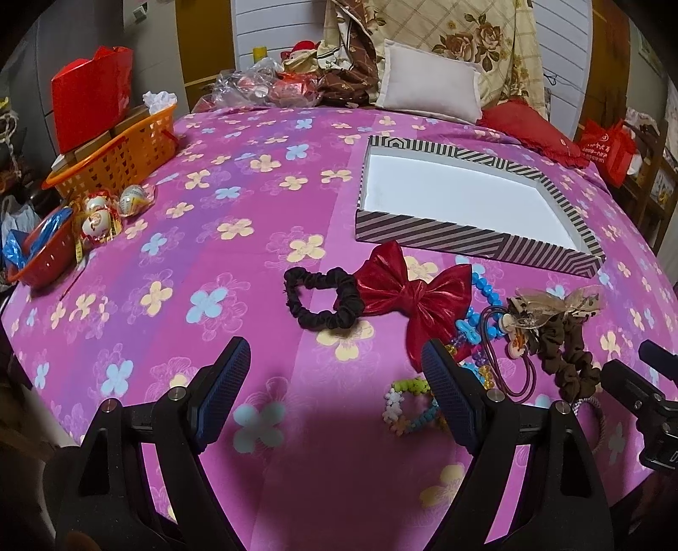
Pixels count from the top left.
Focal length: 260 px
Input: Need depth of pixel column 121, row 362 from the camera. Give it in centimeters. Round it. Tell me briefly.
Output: Seen from the camera, pixel column 121, row 362 lies at a depth of 16 centimeters.
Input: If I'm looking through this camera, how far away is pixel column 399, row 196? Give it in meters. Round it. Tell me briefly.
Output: Pixel column 399, row 196 sits 0.31 meters from the camera.
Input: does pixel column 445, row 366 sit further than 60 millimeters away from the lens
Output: yes
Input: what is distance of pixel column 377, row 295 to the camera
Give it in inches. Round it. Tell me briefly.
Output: From the viewpoint of this photo, pixel column 377, row 295 is 8 inches away.
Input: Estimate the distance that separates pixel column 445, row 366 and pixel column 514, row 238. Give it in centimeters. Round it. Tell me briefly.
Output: From pixel column 445, row 366 to pixel column 514, row 238 it is 19 centimeters.
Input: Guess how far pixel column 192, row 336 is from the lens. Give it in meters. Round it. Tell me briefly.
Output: Pixel column 192, row 336 appears at a camera distance of 0.19 meters.
